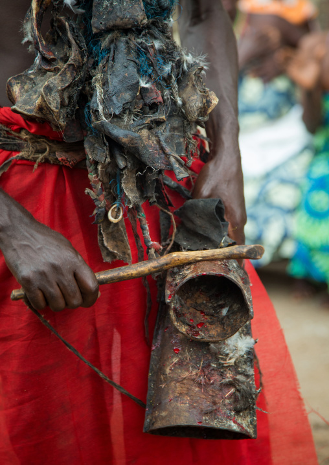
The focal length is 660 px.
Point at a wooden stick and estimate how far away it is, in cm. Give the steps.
Location: (170, 263)
Edges: (10, 296), (263, 247)
Span in pixels = √((263 − 10)² + (296 − 247)²) = 258 px
Actual span ≈ 33.0 cm
Depth = focal length × actual span ÷ span in pixels = 660 × 33.0 ÷ 258 = 84.4 cm
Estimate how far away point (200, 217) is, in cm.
92.6
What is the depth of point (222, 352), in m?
0.898
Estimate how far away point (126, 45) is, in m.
0.845
